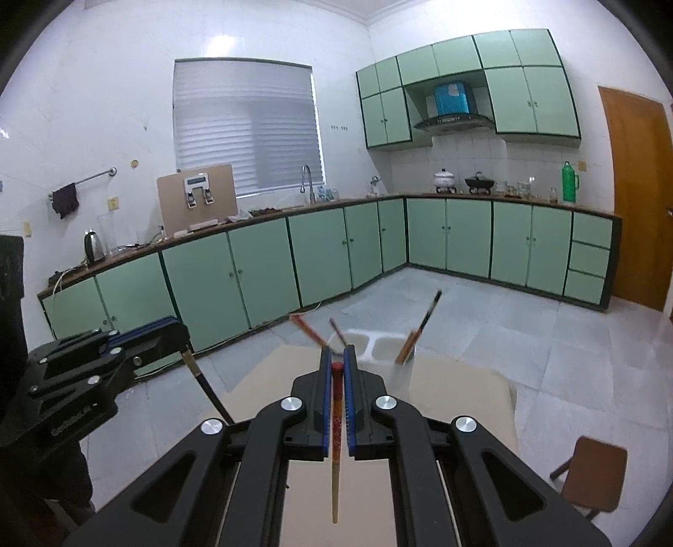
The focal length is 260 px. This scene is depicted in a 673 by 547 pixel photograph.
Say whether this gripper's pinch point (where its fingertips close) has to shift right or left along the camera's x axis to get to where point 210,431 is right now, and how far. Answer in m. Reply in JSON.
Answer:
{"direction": "left", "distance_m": 0.038}

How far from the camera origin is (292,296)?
1.857 m

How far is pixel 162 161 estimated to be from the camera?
144.5 cm

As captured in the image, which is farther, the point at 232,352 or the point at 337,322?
the point at 337,322

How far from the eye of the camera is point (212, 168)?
146.9cm

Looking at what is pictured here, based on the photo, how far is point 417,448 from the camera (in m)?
0.057

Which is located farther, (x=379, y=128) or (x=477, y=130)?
(x=379, y=128)

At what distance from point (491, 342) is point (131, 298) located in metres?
2.092

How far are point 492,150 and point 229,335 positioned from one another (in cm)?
289.8

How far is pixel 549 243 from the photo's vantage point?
150.2 centimetres

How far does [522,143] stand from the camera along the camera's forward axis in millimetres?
1736

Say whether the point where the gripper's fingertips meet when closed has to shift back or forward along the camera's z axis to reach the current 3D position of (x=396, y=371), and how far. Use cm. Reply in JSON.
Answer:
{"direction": "forward", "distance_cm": 25.1}

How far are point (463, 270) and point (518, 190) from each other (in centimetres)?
93.6

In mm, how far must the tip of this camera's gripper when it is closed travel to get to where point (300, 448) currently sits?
67

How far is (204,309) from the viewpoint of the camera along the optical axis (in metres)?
1.452

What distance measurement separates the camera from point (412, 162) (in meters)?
2.794

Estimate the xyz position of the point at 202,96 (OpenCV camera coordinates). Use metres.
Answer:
(-1.093, -1.550, 1.480)

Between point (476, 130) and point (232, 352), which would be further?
point (476, 130)

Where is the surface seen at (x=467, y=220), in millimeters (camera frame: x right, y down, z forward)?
(1168, -588, 2051)

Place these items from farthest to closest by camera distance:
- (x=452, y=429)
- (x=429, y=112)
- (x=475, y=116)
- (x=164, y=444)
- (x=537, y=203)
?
(x=429, y=112) > (x=475, y=116) > (x=537, y=203) > (x=164, y=444) > (x=452, y=429)

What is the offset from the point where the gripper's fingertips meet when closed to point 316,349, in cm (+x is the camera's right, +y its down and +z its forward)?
(-4.9, 12.0, 50.2)

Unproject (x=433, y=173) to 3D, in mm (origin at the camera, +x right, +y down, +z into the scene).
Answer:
(1123, -1302, 2644)

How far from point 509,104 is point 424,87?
0.993m

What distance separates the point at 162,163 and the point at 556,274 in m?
3.185

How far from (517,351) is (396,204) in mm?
1774

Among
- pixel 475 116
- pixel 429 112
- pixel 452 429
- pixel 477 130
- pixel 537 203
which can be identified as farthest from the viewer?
pixel 429 112

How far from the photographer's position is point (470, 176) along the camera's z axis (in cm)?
231.2
